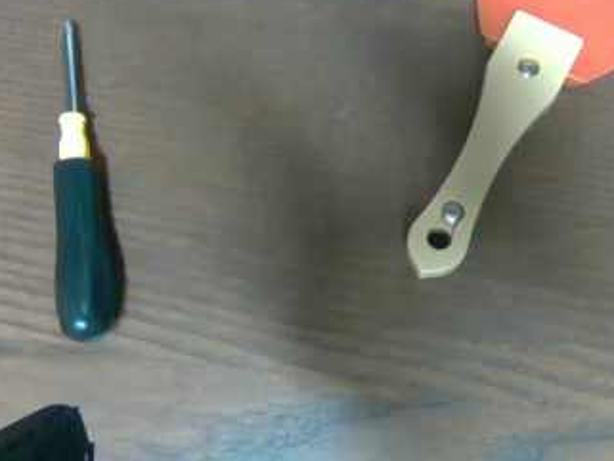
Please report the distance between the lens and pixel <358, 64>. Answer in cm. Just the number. 29.2
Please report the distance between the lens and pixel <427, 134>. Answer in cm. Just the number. 27.9
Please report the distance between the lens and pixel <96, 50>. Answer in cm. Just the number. 31.0
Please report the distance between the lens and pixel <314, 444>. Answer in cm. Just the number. 25.4
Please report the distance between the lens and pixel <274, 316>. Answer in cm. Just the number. 26.8
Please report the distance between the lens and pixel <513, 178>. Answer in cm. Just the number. 26.9
